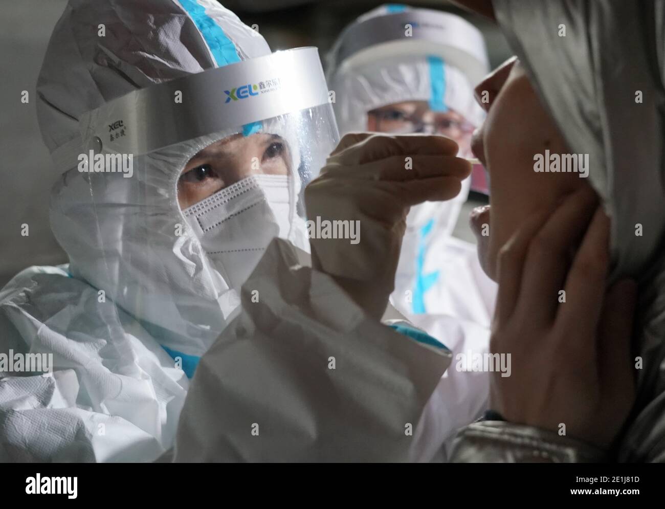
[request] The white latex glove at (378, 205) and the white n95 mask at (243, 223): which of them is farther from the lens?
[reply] white n95 mask
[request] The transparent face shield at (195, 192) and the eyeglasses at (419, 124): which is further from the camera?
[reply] eyeglasses
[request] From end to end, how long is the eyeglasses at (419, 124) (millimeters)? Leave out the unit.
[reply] 145
